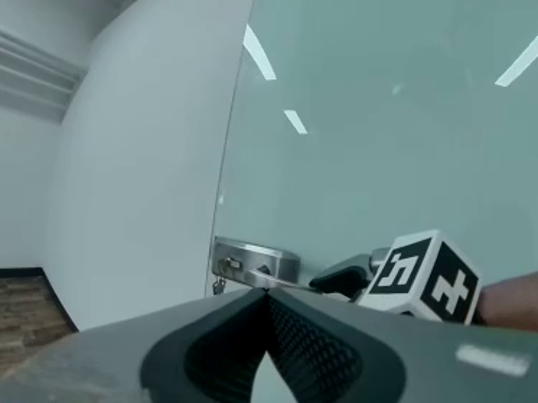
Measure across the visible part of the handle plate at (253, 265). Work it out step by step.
Physical size: about 16.2 cm
Opposite edges: (211, 255), (299, 274)
Size in the image = sqrt((299 - 211)^2 + (274 - 255)^2) = 90 px
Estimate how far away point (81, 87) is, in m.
1.473
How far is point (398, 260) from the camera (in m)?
0.168
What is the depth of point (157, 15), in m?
0.974
